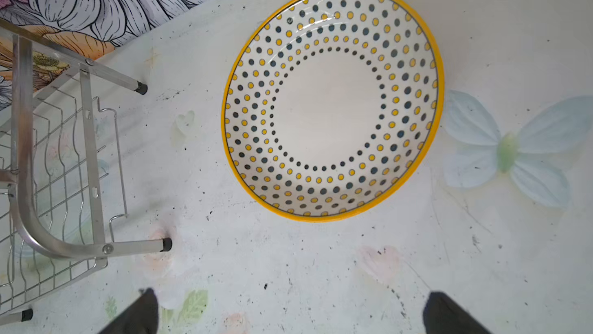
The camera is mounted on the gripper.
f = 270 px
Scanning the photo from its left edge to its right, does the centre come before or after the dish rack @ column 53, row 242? After.
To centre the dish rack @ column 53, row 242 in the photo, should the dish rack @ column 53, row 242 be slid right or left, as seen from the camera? Right.
